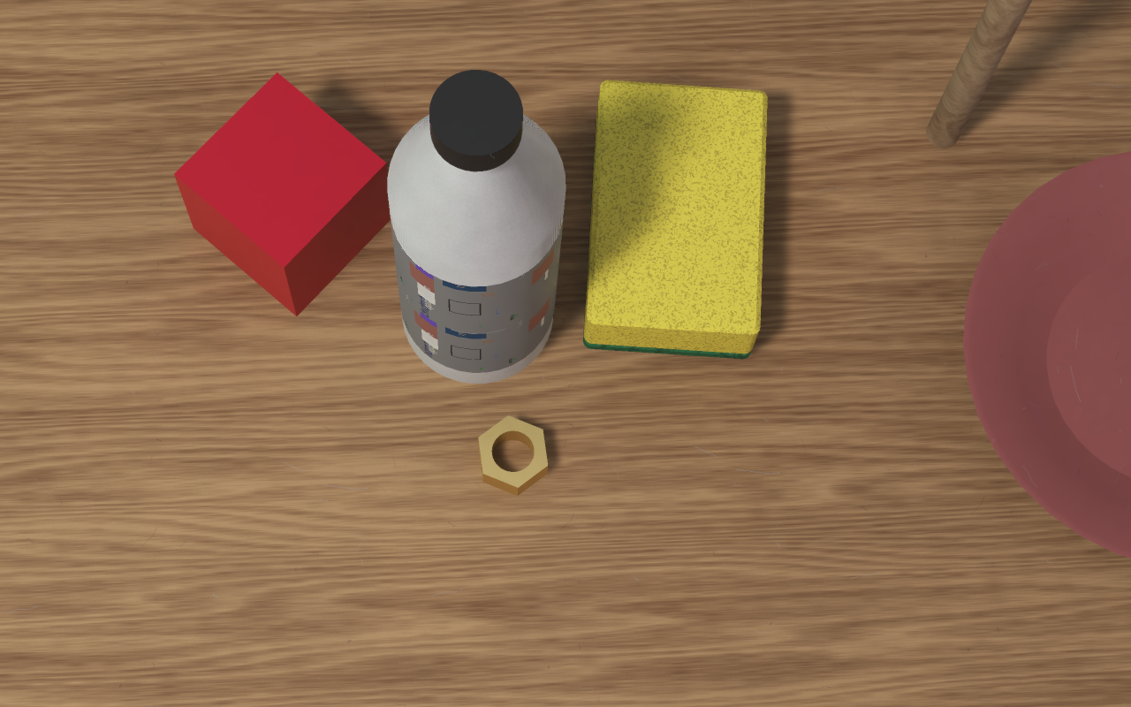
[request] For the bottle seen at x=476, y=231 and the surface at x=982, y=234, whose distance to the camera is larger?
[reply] the surface at x=982, y=234
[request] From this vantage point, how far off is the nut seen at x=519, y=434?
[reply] 32.7 in
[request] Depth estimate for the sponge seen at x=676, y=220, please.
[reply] 32.9 in
